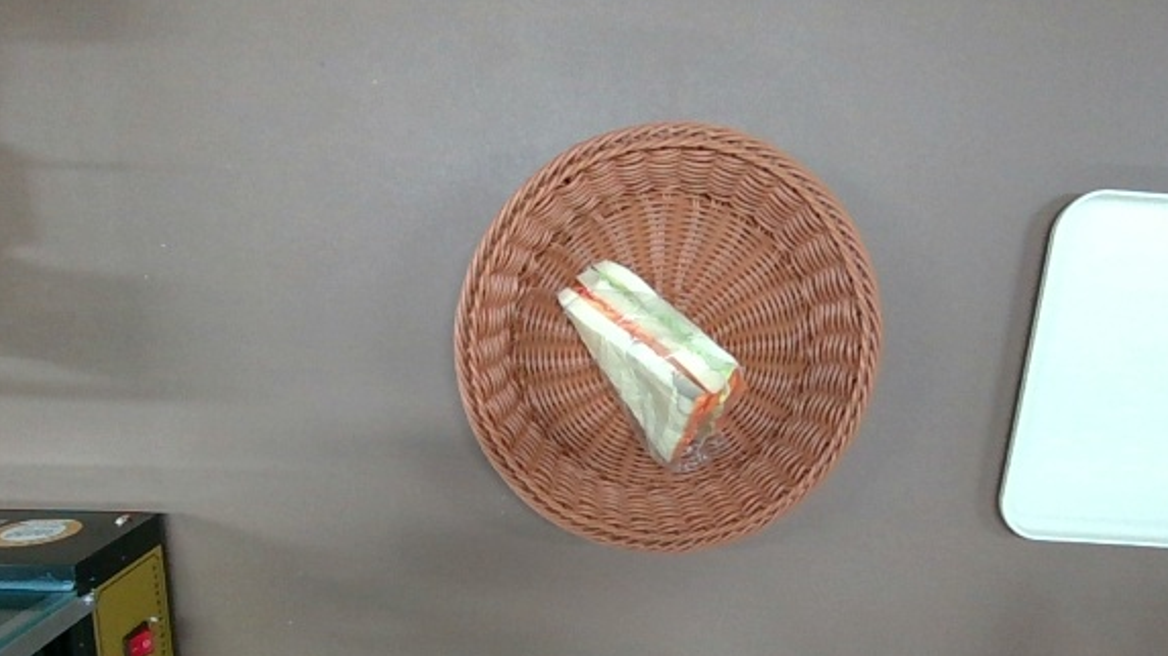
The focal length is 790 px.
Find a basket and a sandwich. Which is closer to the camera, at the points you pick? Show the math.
Basket: at (814, 237), depth ≈ 54.1 cm
Sandwich: at (649, 361), depth ≈ 48.9 cm
Compare the depths: 48.9 < 54.1
Answer: sandwich
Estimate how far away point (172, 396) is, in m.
0.602
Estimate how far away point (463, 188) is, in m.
0.569
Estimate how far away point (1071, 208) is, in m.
0.565
